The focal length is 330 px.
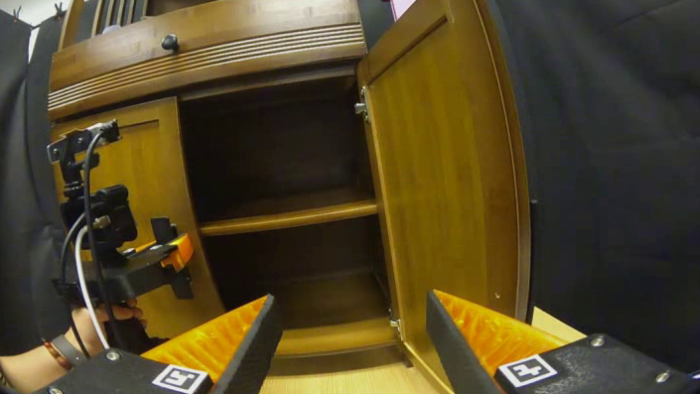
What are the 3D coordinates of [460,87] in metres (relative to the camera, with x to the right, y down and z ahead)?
(0.077, -0.083, 0.196)

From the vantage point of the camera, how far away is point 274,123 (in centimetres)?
77.8

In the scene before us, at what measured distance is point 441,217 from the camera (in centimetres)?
27.5

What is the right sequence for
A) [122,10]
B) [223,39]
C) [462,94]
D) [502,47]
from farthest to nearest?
[122,10] > [223,39] > [462,94] > [502,47]

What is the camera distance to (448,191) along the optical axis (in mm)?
252

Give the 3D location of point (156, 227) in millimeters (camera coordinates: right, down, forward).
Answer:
(-276, 61, 396)

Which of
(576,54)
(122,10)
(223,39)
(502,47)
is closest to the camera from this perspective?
(502,47)

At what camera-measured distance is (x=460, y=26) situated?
0.17 metres

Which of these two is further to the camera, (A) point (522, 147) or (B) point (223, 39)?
(B) point (223, 39)

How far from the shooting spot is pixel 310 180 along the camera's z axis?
2.672ft

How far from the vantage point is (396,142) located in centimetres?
34.8

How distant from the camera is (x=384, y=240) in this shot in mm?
464

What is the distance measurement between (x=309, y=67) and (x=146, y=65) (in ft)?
0.87

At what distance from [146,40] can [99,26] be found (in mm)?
322

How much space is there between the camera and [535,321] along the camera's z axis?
1.798 ft

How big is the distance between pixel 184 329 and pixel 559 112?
1219 millimetres

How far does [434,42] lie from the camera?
0.21 meters

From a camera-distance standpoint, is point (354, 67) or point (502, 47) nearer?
point (502, 47)

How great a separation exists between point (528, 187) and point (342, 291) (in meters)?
0.67

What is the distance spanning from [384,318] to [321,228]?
331 mm

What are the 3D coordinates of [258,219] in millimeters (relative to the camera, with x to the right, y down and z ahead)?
(-143, 44, 487)

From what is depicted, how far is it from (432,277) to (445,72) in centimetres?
22.9
